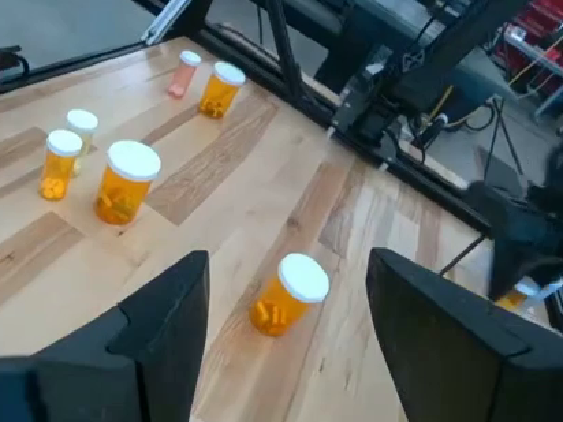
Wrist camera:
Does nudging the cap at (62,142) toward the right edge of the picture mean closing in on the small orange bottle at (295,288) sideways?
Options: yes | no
yes
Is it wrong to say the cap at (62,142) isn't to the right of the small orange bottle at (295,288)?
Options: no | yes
no
